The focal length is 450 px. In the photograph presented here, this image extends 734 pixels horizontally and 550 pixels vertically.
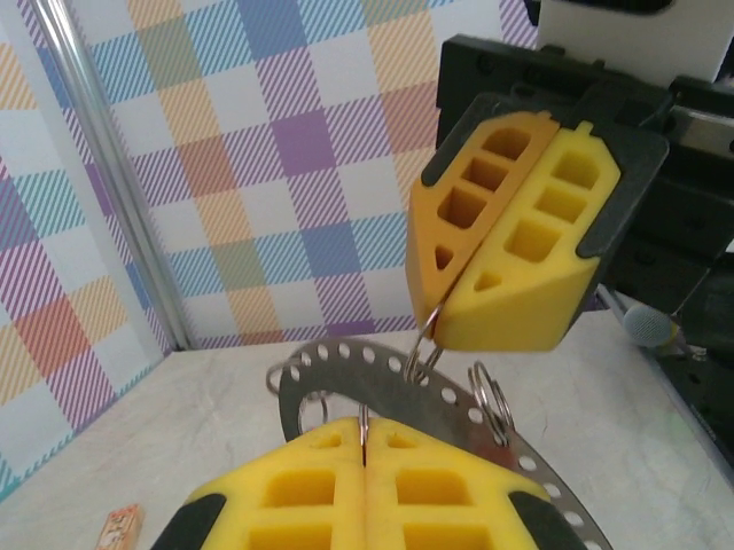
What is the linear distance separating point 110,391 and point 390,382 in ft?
2.41

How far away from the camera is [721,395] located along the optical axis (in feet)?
1.18

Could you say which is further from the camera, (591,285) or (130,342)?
(130,342)

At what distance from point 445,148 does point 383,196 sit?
0.59 metres

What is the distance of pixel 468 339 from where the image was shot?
10.8cm

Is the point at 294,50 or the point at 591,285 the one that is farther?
the point at 294,50

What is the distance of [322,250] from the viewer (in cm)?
75.9

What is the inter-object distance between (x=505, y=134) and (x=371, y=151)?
58.4 cm

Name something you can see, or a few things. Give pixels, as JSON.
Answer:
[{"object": "keyring", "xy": [365, 425]}]

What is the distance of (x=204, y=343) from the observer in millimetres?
884

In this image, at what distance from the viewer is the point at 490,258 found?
4.14 inches

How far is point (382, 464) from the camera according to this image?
7.1 centimetres

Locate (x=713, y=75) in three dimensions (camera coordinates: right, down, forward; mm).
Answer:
(97, -55, 122)

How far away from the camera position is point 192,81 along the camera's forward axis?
704 mm

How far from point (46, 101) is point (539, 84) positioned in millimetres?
792

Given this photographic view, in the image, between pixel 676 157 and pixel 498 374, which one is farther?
pixel 498 374

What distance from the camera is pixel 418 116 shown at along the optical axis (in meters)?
0.65

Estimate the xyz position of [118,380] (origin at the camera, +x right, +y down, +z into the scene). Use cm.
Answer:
(-39.8, 17.2, 73.5)
